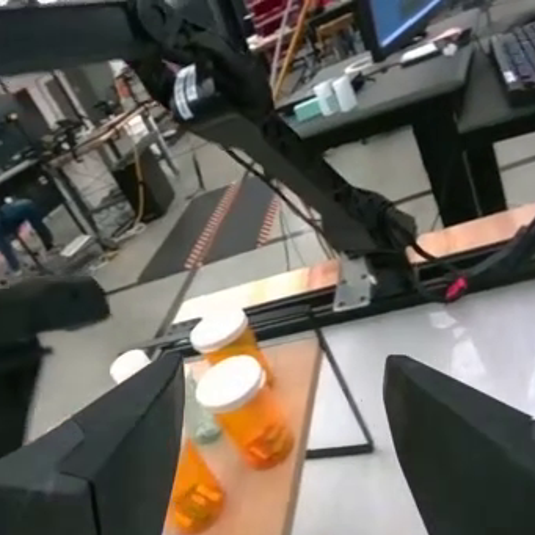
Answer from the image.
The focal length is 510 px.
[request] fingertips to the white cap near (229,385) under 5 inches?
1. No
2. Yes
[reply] 1
